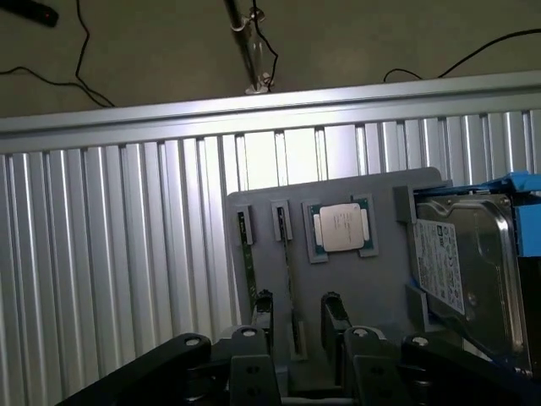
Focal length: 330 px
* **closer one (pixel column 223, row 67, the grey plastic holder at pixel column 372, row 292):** the grey plastic holder at pixel column 372, row 292
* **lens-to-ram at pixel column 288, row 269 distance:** 31.5 centimeters
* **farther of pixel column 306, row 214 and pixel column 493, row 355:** pixel column 306, row 214
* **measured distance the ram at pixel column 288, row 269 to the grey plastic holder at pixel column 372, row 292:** 8.3 centimeters
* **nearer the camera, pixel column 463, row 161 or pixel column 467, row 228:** pixel column 467, row 228
